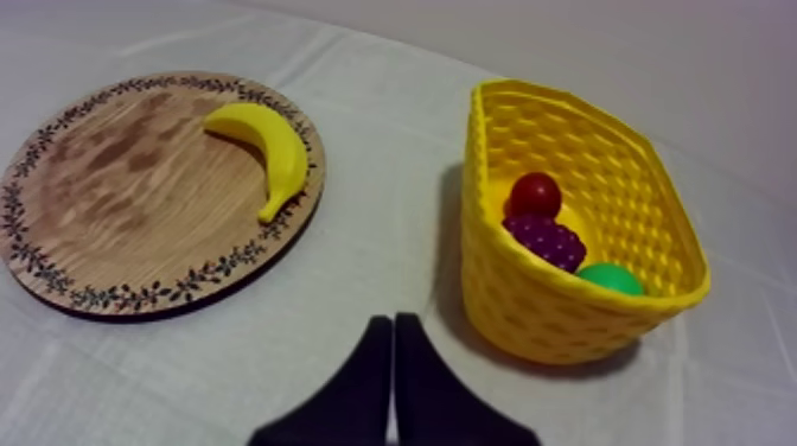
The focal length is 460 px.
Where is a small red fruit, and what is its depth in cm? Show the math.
Pixel: (535, 193)
Opposite edges: (510, 193), (561, 195)
Size in the image = √((561 − 510)² + (195 − 193)²) = 51 px
Real size ≈ 4.5 cm
Depth = focal length × real size / size in the image = 460 × 4.5 / 51 = 40.6 cm
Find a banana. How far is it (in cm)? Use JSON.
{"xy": [272, 148], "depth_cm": 34.7}
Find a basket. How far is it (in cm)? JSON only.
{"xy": [559, 310], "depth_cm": 24.6}
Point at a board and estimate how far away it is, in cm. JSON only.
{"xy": [118, 202], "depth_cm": 31.5}
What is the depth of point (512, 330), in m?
0.28
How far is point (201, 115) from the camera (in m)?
0.41
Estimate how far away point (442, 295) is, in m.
0.33
